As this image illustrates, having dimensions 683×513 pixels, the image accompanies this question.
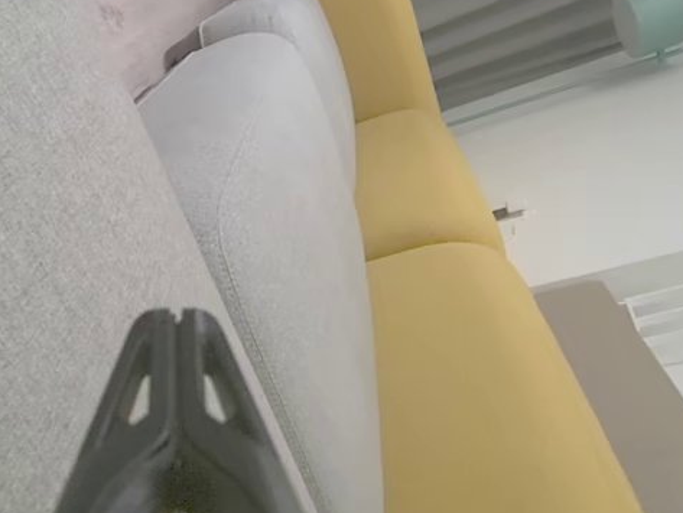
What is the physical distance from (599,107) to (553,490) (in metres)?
2.451

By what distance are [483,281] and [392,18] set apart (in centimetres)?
151.1

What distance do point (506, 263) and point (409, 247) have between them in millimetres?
229

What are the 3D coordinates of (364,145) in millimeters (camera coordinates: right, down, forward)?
(71, -389, 2576)

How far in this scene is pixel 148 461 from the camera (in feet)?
0.239

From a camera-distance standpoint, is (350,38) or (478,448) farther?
(350,38)

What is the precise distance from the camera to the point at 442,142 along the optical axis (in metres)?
2.449

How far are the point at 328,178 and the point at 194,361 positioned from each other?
3.797 feet

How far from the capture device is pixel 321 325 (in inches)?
31.28

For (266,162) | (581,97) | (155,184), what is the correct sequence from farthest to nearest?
(581,97) → (266,162) → (155,184)

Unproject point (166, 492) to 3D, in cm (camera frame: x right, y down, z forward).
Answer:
(-1.8, 2.5, 7.4)

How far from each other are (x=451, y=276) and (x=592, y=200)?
1008 millimetres

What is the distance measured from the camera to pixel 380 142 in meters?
2.551

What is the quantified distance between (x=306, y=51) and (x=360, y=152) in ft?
2.544

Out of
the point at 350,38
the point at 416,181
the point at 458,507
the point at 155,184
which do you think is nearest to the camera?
the point at 155,184

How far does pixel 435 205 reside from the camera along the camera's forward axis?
1.963 metres

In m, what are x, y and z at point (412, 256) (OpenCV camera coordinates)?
(0.160, 0.001, 1.779)

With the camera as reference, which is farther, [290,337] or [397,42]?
[397,42]

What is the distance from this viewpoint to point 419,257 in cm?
176.7

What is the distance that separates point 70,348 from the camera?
221 mm

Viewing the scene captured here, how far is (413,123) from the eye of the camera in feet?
8.677

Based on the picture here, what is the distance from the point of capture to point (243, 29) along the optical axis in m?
1.703

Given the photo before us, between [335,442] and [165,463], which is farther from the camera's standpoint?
[335,442]
